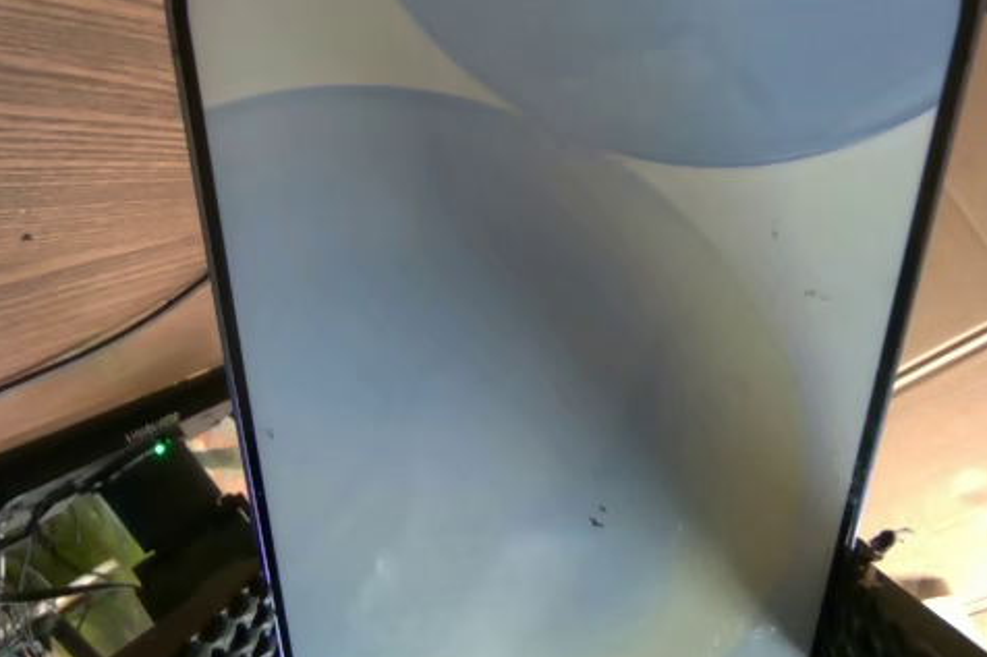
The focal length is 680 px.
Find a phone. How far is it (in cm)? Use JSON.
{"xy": [571, 191], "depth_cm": 6.8}
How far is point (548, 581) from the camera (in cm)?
8.6
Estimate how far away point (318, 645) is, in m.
0.09
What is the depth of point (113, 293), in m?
0.30
